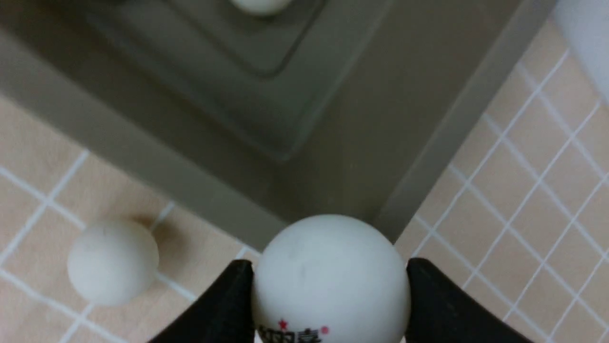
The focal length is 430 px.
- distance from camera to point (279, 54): 8.7 inches
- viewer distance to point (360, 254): 3.9 inches
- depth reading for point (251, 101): 8.7 inches
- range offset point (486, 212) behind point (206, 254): 2.1 inches
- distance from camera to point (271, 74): 8.7 inches
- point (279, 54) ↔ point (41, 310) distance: 6.9 inches
